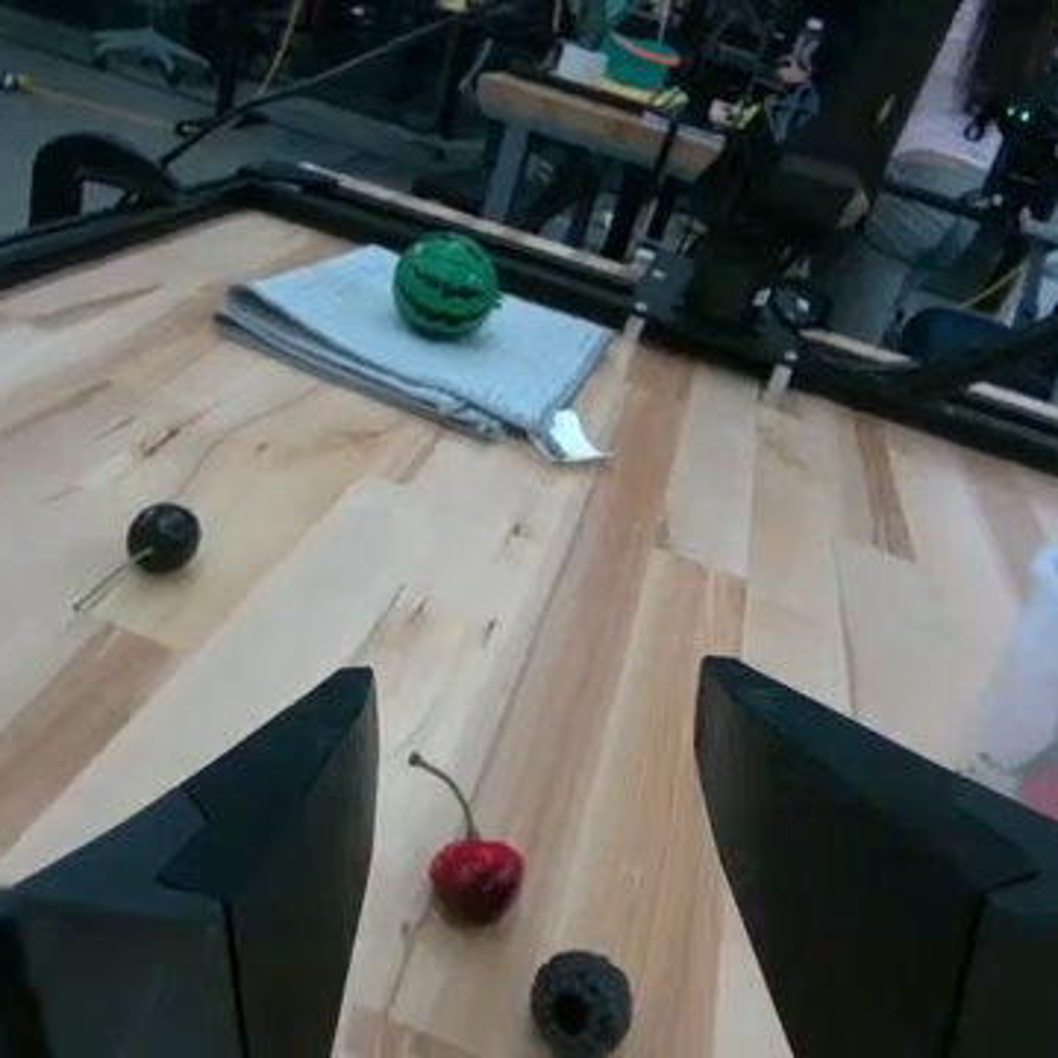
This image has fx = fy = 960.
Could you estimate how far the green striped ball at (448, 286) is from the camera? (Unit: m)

0.536

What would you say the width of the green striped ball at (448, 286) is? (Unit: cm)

5.9

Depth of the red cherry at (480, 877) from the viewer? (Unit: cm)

24.0

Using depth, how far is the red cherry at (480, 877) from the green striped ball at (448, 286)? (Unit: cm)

37.3

